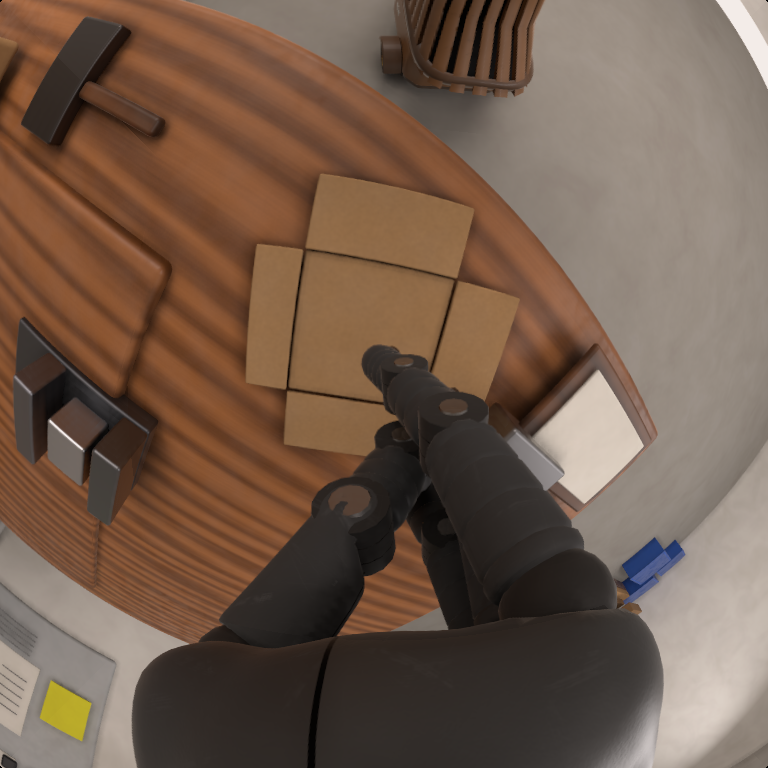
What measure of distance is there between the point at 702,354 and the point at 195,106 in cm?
235.6

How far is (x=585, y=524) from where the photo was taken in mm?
1808

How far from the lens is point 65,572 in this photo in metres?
0.547

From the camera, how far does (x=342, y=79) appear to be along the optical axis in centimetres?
20.0

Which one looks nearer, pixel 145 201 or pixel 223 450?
pixel 145 201

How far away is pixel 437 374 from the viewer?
1.071 feet

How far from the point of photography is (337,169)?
24.1 centimetres

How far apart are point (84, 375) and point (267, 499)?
0.957 ft

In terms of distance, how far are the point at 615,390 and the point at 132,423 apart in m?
0.577

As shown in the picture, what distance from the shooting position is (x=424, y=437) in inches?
3.06

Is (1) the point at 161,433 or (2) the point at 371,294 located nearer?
(2) the point at 371,294

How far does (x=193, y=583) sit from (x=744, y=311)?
3.029m

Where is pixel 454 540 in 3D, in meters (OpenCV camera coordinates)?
(0.022, 0.049, 0.093)

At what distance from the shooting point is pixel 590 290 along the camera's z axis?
43.12 inches

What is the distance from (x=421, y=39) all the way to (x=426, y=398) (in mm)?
941

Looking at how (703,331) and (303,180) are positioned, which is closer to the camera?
(303,180)

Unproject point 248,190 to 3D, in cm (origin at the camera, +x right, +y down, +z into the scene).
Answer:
(-12.2, -17.4, 24.1)

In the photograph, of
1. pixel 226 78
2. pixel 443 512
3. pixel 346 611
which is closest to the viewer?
pixel 346 611

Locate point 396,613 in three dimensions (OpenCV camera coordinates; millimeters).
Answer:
(27, 497, 586)

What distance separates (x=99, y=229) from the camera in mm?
214

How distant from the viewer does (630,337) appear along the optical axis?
1201 millimetres

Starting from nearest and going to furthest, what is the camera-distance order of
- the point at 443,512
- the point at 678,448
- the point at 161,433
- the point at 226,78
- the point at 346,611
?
the point at 346,611 < the point at 443,512 < the point at 226,78 < the point at 161,433 < the point at 678,448

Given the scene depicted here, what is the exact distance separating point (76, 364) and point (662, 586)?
496.9cm
